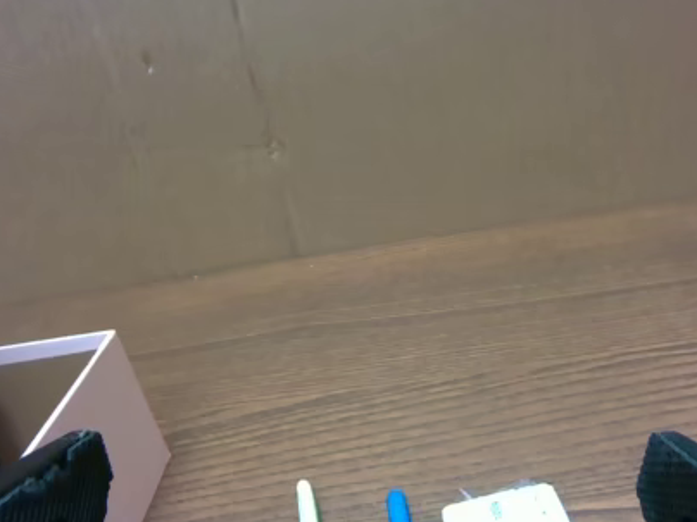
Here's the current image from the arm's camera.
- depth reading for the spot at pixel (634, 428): 329 mm
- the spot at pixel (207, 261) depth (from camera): 655 mm
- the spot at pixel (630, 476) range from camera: 299 mm
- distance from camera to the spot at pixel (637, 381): 363 mm
